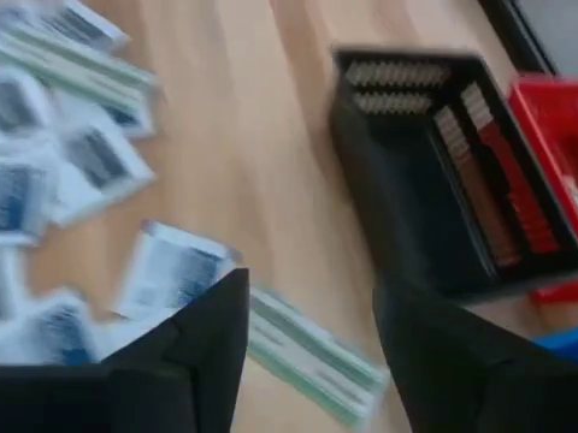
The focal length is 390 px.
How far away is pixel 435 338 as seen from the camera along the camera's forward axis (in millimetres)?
74

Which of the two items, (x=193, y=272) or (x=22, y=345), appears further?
(x=193, y=272)

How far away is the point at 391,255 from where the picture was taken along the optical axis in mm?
206

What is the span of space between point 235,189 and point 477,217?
16.3 cm

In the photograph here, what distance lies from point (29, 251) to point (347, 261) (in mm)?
168

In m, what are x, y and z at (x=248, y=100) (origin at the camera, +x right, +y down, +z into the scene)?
(-0.027, -0.078, 0.261)

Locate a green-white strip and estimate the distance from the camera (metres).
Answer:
[317,354], 0.206 metres

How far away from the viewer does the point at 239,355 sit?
9.1cm

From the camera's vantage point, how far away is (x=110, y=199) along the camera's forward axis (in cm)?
20.5

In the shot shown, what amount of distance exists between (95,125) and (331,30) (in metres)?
0.198

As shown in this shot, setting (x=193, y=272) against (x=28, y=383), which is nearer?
(x=28, y=383)

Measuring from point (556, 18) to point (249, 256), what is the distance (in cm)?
266.3

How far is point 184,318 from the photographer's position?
0.243 feet

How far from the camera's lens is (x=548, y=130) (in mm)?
321

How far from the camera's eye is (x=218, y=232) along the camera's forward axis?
0.711 feet

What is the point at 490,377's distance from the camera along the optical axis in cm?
5.9

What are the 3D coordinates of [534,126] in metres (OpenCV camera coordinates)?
(0.150, -0.055, 0.245)

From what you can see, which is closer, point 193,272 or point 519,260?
point 193,272
